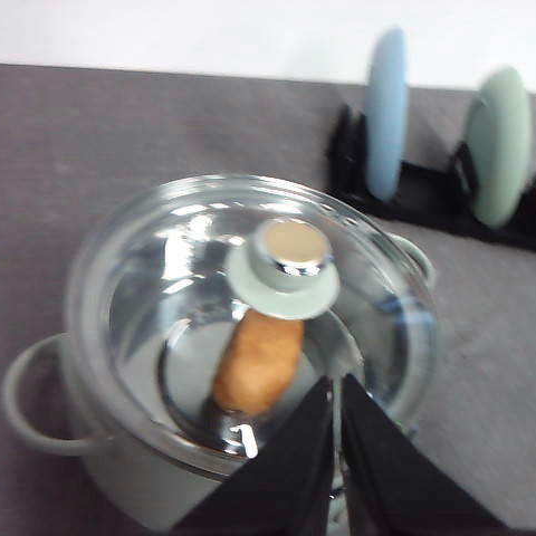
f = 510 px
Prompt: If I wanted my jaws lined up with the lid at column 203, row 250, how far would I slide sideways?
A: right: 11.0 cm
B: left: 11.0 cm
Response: B

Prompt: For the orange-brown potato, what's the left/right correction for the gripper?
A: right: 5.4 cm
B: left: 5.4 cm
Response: B

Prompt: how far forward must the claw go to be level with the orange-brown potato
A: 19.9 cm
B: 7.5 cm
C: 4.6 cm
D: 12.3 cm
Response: A

